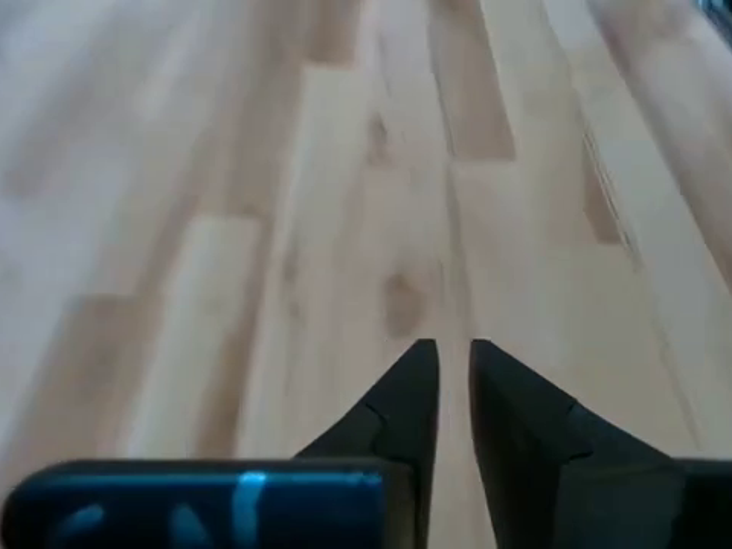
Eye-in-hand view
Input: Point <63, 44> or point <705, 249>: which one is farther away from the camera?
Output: Point <63, 44> is further away.
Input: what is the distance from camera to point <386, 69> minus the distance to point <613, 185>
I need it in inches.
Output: by 3.2 inches
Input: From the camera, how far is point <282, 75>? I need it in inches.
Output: Looks like 13.7 inches.
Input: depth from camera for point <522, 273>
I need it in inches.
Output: Point <522, 273> sits about 9.2 inches away.
